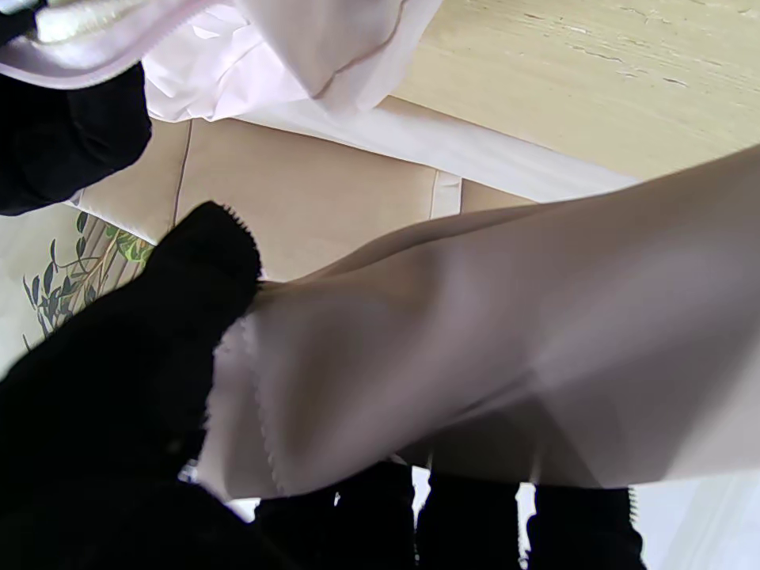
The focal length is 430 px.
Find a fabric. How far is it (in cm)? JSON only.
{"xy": [628, 337], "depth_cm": 9.1}
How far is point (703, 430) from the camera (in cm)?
9.8
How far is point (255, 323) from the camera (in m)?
0.093
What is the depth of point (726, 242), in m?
0.085
